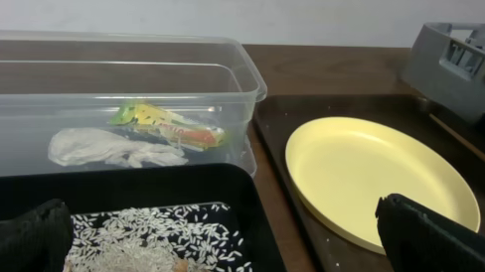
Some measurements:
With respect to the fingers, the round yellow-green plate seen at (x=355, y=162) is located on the right.
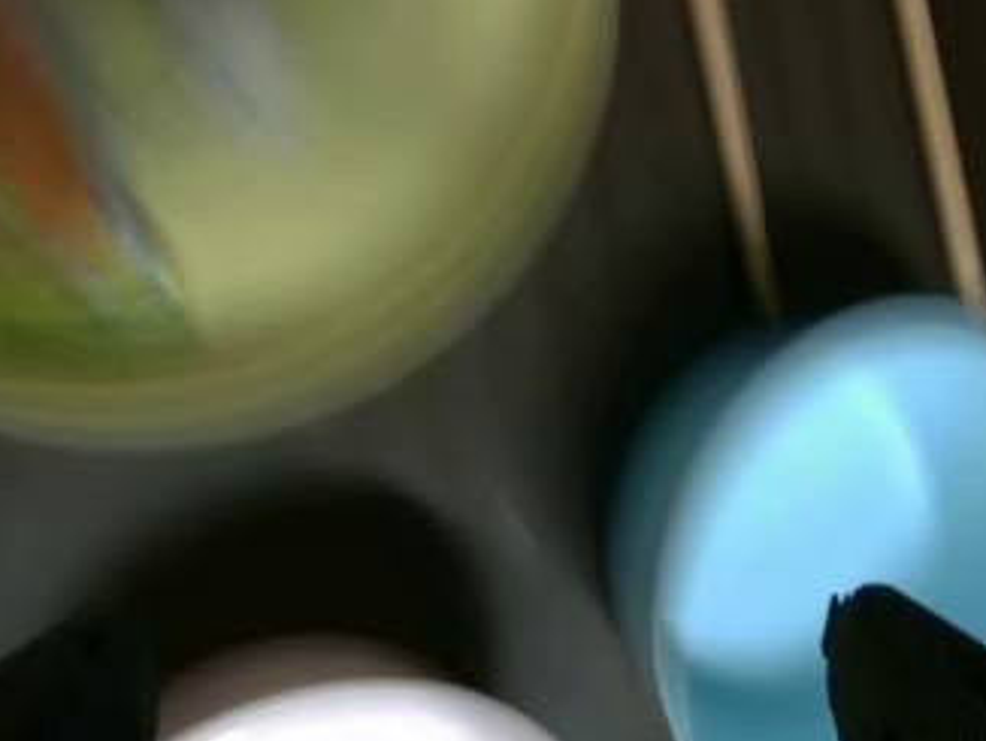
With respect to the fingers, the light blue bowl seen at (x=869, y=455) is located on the right.
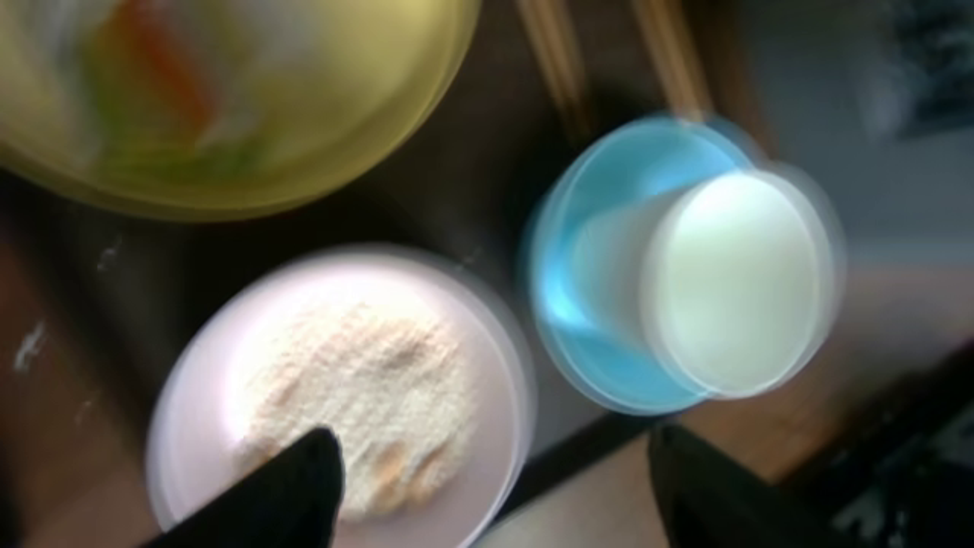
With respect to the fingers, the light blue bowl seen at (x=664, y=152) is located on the right.
